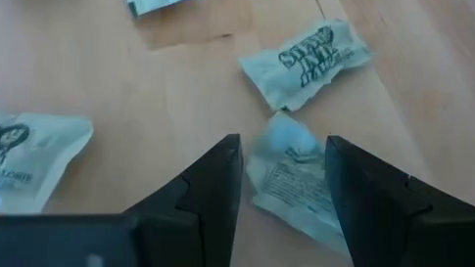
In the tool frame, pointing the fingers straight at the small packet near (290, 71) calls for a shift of 0.002 meters to the right and 0.024 meters up.
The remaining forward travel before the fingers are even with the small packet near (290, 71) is 0.014 meters.
